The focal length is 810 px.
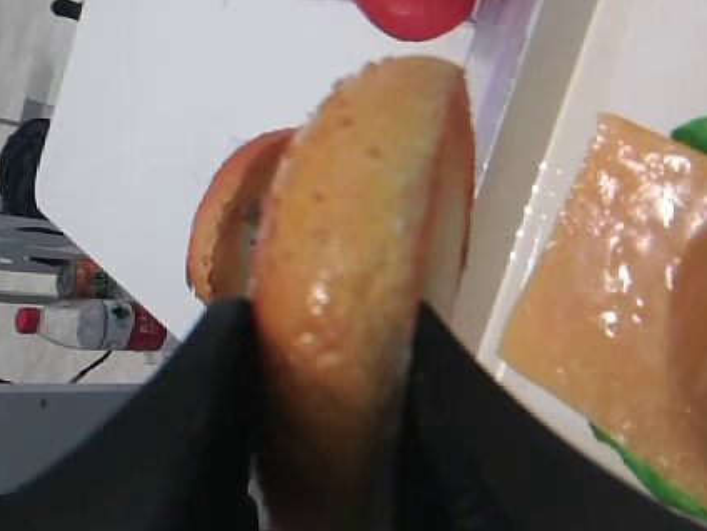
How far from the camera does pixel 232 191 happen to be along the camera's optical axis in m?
0.316

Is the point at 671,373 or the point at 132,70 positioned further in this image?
the point at 132,70

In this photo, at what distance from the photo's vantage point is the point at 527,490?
0.241ft

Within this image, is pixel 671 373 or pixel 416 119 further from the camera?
pixel 671 373

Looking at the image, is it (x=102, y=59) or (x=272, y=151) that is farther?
(x=102, y=59)

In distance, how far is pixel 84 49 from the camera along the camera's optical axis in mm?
653

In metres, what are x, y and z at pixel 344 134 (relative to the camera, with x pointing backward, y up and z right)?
(-0.116, 0.019, -0.001)

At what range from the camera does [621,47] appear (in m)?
0.313

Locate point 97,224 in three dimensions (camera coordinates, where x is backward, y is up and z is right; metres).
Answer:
(-0.606, 0.031, -0.193)

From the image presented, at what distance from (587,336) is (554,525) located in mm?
181

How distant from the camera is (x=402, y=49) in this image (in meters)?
0.400

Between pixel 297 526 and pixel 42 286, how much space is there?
1.577m

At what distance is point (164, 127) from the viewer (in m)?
0.553

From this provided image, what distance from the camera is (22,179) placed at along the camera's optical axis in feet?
4.607

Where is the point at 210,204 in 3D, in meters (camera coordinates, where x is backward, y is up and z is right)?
(-0.319, 0.024, -0.056)

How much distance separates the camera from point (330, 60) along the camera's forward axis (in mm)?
437

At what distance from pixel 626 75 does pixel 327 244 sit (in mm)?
241

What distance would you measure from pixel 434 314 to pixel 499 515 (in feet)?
0.152

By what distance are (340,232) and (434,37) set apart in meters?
0.255

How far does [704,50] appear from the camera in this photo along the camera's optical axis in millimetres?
291

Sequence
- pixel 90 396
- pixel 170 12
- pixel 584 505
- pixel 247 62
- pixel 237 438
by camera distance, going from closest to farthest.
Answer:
pixel 584 505
pixel 237 438
pixel 247 62
pixel 170 12
pixel 90 396

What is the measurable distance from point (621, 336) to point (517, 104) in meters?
0.120

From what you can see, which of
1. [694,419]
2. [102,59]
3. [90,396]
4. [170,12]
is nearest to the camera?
[694,419]
